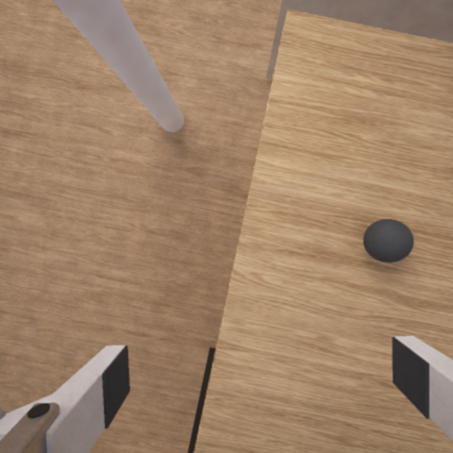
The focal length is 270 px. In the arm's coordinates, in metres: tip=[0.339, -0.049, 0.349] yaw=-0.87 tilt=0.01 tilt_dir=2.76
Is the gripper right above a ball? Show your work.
Ball: at (388, 241)
Going straight down, the gripper lands at: (243, 255)
Error right in the image ≈ 0.172 m
Error up in the image ≈ 0.021 m
Image right, in the arm's axes = (cos(yaw), sin(yaw)) = (cos(-0.87), sin(-0.87)) = (0.645, -0.764)
Image up, in the arm's axes = (-sin(yaw), cos(yaw)) = (0.764, 0.645)
Move = error right × image right + error up × image up = 0.172 × (0.645, -0.764) + 0.021 × (0.764, 0.645) = (0.127, -0.118) m
New position = tip + move = (0.339, -0.049) + (0.127, -0.118) = (0.466, -0.167) m
Distance to move = √(0.127² + (-0.118)²) = 0.173 m
Lined up (within 0.02 m)? 0.173 ≥ 0.02, so no
